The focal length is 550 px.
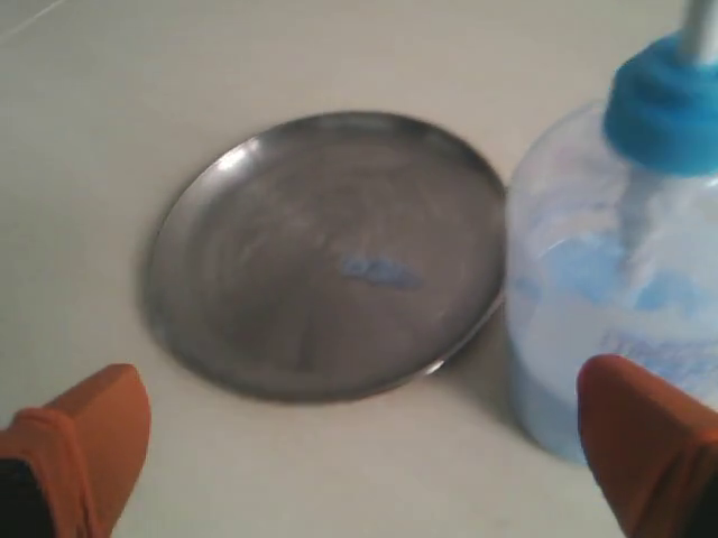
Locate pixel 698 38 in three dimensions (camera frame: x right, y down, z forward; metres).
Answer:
(0.076, -0.046, 0.124)

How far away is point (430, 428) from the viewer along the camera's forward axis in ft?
1.012

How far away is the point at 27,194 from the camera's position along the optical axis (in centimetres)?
50.2

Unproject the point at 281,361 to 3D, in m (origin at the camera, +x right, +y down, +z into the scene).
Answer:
(-0.049, 0.073, 0.352)

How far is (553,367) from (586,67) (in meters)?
0.338

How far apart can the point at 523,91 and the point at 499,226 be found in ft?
0.474

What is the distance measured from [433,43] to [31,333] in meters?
0.417

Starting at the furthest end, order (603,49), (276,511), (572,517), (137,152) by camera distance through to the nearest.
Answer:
(137,152) > (603,49) > (276,511) > (572,517)

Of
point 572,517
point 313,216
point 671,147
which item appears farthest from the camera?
point 313,216

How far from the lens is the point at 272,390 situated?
335 millimetres

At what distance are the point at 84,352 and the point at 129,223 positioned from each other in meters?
0.115

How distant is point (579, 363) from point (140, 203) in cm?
38.6

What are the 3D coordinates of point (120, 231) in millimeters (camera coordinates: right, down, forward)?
(-192, -13, 452)

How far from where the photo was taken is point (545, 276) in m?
0.172

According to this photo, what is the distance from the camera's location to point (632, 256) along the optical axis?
0.497ft

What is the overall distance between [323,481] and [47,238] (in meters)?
0.317

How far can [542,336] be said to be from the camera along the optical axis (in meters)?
0.198

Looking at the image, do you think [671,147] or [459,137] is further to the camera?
[459,137]

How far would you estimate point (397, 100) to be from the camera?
1.590 feet

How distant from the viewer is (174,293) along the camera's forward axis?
395 mm

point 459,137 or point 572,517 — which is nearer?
point 572,517

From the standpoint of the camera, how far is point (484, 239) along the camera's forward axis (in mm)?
376

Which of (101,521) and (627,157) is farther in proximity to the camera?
(627,157)
